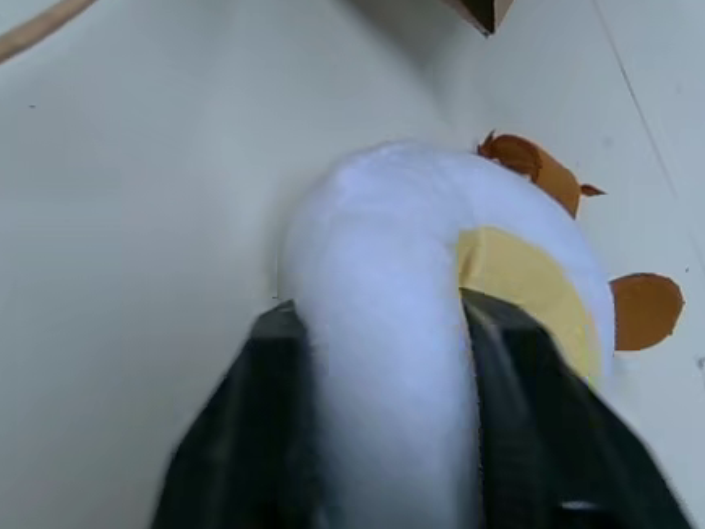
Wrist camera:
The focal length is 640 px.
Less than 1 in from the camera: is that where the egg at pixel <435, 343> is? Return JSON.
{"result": false}

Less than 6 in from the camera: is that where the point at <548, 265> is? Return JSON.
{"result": true}

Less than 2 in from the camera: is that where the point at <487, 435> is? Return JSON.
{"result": false}

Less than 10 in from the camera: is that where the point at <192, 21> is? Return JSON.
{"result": true}

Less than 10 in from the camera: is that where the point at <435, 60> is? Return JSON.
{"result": true}

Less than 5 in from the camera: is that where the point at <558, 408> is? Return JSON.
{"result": true}

